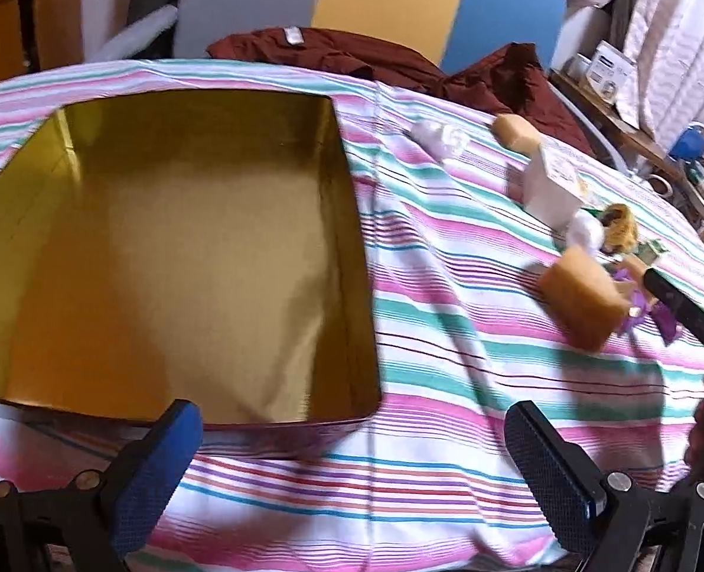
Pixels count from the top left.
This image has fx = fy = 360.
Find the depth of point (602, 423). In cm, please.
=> About 21.1 cm.
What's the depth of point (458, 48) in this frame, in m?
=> It's roughly 0.853 m from the lens.
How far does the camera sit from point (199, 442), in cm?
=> Close to 10.0 cm.
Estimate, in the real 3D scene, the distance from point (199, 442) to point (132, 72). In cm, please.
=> About 50.3 cm, straight-line.
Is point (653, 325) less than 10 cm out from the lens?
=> no
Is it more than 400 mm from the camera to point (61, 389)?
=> no
